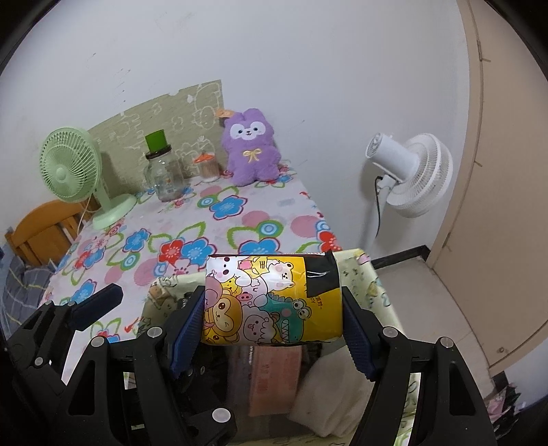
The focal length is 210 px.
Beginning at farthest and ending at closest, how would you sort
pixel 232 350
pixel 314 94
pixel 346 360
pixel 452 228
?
pixel 452 228 → pixel 314 94 → pixel 232 350 → pixel 346 360

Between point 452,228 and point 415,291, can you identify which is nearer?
point 452,228

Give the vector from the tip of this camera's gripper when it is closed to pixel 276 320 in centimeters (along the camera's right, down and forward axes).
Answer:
(0.1, 0.3, -3.6)

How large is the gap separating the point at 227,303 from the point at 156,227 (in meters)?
0.400

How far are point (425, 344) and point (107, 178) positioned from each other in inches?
32.90

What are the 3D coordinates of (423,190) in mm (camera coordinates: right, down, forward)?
(401, -118, 448)

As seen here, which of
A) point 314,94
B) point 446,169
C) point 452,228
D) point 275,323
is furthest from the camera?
point 452,228

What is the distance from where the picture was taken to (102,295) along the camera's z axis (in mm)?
117

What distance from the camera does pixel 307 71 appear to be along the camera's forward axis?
0.470m

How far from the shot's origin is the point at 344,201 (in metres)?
0.775

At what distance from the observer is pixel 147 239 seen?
1.276ft

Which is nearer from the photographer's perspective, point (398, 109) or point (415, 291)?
point (398, 109)

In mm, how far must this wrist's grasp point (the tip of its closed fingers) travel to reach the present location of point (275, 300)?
32

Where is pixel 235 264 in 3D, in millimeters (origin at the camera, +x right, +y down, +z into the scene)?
(-20, 16, 113)

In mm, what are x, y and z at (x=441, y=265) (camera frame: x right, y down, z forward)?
(1003, 177, 945)

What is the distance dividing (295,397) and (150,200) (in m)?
0.599

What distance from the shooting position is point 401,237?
98.2 centimetres

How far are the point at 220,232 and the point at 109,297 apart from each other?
260 millimetres

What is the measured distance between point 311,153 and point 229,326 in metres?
0.644

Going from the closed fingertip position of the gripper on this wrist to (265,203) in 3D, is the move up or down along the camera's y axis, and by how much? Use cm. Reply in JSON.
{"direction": "up", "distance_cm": 10.2}

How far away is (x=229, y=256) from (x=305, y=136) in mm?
594

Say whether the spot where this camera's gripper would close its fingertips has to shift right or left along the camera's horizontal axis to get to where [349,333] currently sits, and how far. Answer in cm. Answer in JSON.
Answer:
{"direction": "right", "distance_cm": 3.5}

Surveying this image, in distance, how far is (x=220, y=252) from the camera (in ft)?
1.098

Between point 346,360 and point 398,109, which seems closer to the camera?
point 346,360

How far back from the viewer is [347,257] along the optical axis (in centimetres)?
17.3

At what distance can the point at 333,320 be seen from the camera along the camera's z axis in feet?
0.301

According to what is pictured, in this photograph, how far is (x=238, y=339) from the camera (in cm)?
9.1
